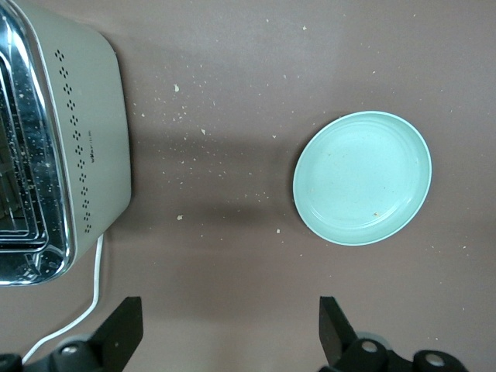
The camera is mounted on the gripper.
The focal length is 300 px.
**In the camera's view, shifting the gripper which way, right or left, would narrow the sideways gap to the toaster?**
left

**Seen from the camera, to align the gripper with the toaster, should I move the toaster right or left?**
right

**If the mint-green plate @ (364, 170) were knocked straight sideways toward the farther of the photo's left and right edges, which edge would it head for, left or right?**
left

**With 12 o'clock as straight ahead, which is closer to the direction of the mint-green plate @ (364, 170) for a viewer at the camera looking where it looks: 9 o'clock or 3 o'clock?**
3 o'clock

